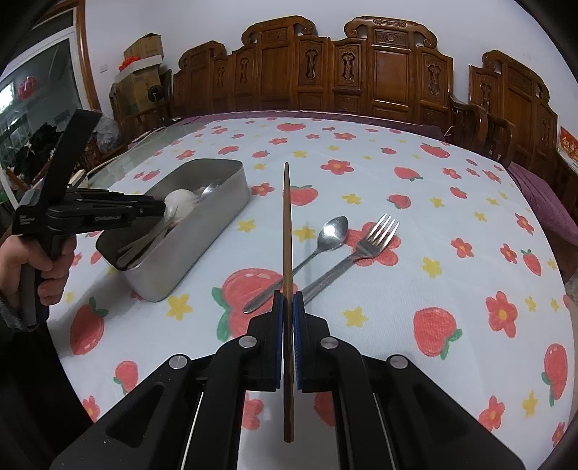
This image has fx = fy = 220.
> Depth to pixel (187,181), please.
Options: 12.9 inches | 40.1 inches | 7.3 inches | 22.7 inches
12.9 inches
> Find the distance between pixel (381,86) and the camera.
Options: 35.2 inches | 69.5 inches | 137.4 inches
35.2 inches
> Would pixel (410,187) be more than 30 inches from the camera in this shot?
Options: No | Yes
No
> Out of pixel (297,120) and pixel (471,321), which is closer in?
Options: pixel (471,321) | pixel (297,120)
pixel (471,321)
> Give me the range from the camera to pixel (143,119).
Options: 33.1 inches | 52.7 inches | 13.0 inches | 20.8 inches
52.7 inches
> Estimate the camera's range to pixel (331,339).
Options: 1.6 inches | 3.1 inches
3.1 inches
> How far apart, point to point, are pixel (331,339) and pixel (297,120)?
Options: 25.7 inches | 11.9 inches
25.7 inches
